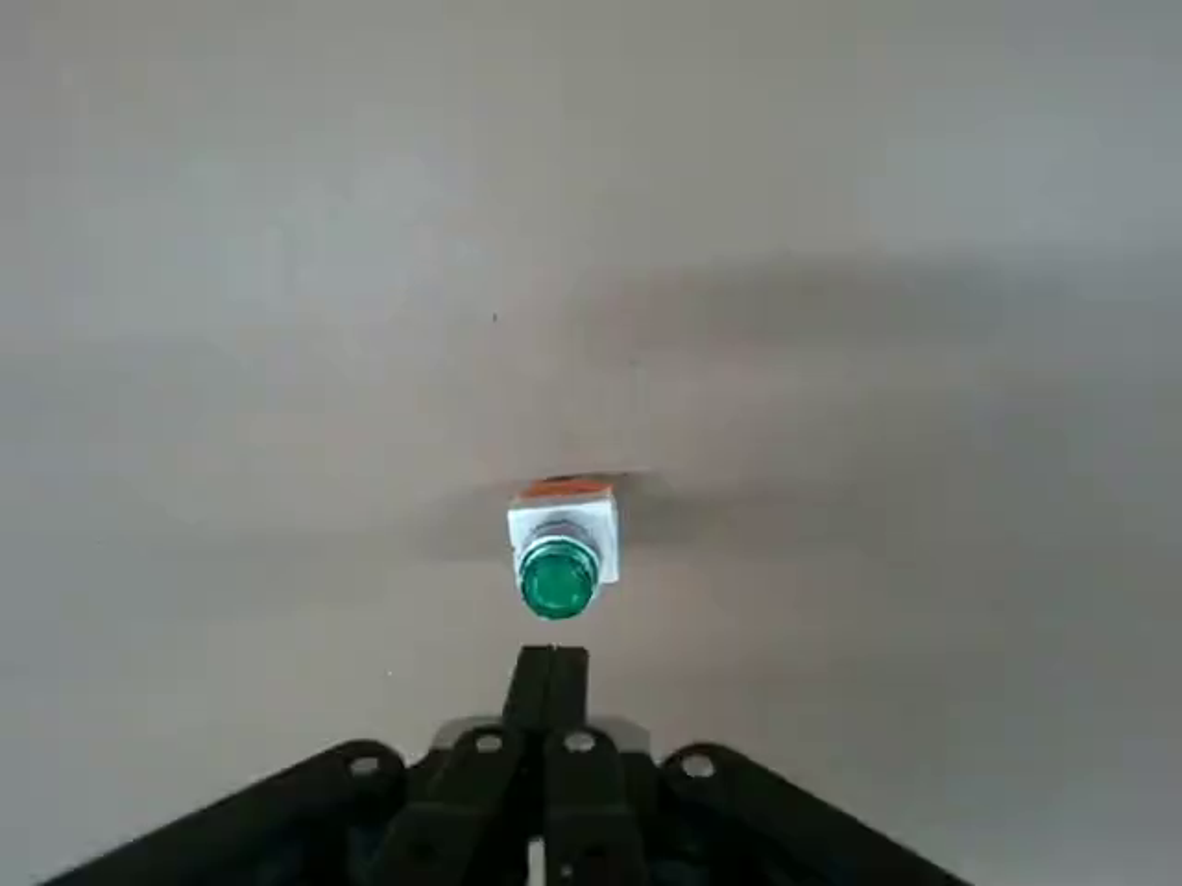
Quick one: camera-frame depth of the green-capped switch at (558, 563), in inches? The camera sees the green-capped switch at (558, 563) at a depth of 8.6 inches.
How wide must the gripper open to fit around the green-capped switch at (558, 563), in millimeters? The width of the green-capped switch at (558, 563) is 25 millimeters.
